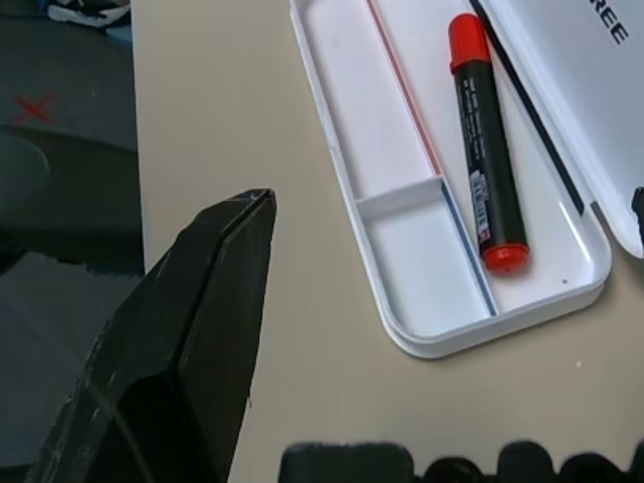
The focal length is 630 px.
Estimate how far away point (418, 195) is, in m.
0.250
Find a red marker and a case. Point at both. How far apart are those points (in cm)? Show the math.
Red marker: at (502, 238), depth ≈ 22.8 cm
Case: at (640, 79), depth ≈ 21.3 cm
Gap in the image plane ≈ 7.2 cm
Depth gap = 22.8 - 21.3 = 1.5 cm
Straight-line distance = sqrt(gap in the image plane^2 + depth gap^2) = sqrt(7.2^2 + 1.5^2) = 7.4 cm
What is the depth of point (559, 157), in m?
0.252
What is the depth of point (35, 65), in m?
1.350
